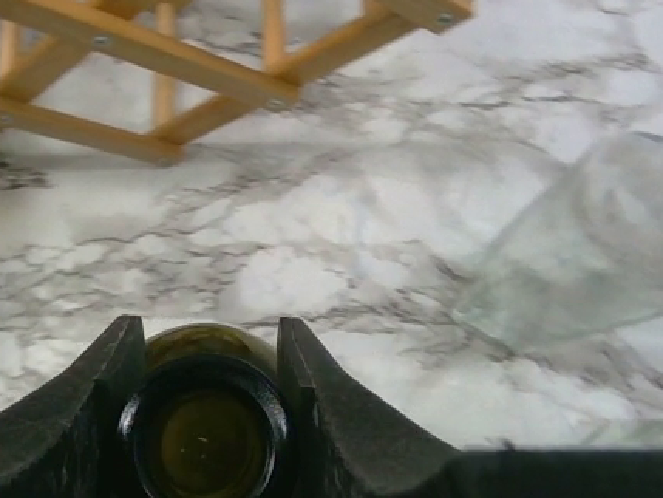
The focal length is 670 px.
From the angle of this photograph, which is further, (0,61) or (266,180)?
(266,180)

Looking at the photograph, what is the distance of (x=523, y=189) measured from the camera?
0.45 m

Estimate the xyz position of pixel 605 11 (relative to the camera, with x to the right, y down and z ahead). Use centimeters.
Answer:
(18.4, -16.1, 48.1)

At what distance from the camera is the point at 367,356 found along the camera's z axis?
1.363 feet

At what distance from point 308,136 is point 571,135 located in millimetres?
170

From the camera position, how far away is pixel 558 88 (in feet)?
1.53

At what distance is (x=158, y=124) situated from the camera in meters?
0.42

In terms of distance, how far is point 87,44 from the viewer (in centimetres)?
28.8

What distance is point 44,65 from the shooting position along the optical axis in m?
0.32

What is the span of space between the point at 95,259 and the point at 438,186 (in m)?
0.23

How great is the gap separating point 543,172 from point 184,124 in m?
0.23

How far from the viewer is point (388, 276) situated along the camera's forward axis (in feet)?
1.41

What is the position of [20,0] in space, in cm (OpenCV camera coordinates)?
(-12.4, -10.0, 25.4)

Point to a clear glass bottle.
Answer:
(648, 217)

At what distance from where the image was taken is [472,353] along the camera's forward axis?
41.9 cm

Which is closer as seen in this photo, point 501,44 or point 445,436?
point 445,436

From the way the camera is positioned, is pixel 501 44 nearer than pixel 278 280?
No

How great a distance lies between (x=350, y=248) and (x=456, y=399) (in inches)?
4.38
